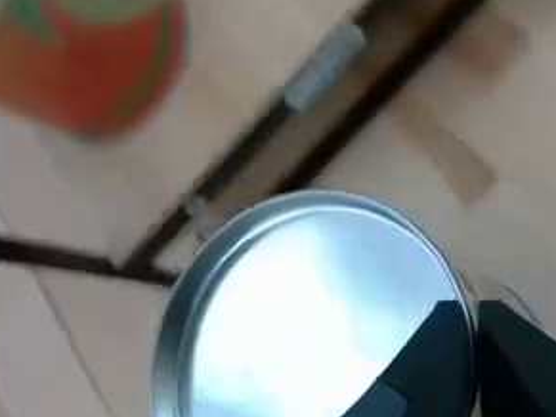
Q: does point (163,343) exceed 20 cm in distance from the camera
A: no
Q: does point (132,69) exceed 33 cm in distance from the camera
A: no
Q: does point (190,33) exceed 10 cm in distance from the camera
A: yes
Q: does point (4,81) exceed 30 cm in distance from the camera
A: no
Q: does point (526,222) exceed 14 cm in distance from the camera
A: yes
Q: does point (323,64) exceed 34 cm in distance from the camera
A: no
